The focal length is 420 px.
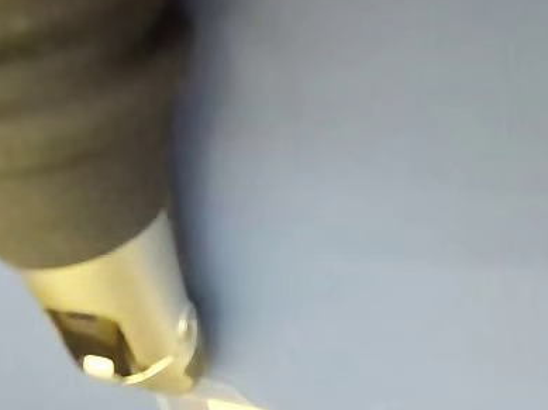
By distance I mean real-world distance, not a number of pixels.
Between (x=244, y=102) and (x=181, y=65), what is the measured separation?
35mm

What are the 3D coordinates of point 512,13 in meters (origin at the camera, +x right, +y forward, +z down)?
(0.047, 0.091, -0.039)

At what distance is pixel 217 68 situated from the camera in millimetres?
105

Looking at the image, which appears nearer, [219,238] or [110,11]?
[110,11]

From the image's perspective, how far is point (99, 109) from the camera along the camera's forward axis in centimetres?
6.2

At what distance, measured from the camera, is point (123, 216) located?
7.5cm

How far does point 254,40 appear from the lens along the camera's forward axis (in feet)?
0.330

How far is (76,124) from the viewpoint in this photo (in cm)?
6.0

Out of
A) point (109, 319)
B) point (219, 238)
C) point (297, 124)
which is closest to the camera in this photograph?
point (109, 319)

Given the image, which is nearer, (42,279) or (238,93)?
(42,279)

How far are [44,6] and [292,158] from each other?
7.3 centimetres

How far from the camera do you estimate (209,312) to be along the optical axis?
0.149 metres

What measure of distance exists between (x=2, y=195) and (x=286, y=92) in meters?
0.070

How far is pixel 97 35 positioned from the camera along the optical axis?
2.43 inches

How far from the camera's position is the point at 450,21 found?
0.094 m

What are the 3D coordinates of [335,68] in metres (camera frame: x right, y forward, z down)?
(0.014, 0.102, -0.032)

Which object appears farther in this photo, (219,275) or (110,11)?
(219,275)

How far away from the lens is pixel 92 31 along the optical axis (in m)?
0.061

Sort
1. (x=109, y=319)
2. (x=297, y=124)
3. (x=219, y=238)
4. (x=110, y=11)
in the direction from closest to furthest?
(x=110, y=11) < (x=109, y=319) < (x=297, y=124) < (x=219, y=238)

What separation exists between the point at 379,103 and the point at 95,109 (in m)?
0.068

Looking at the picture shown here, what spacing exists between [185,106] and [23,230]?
57mm

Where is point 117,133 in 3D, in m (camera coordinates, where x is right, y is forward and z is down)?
(-0.024, 0.063, -0.011)

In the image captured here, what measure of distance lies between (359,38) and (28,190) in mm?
76
